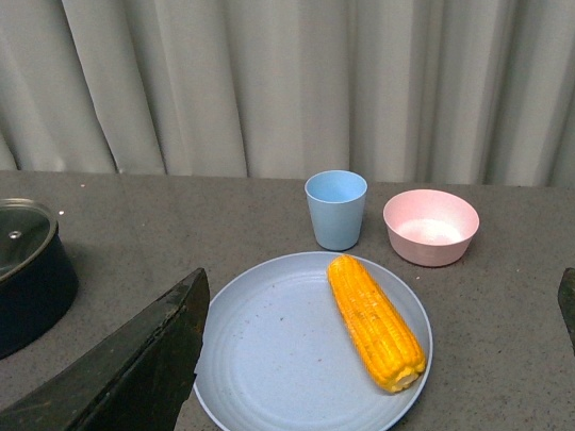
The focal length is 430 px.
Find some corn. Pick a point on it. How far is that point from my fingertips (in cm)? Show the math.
Where the fingertips would meet: at (374, 279), depth ≈ 10.0 cm
Corn: at (391, 353), depth ≈ 35.9 cm
Forward = object depth − fingertip depth = 35.9 − 10.0 = 25.9 cm
Right of the fingertips ≈ 3.4 cm
Down from the fingertips ≈ 12.2 cm
Straight-line distance = √(forward² + right² + down²) = √(25.9² + 3.4² + 12.2²) = 28.8 cm
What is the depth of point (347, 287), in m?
0.430
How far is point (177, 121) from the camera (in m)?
0.679
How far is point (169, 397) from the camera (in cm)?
8.2
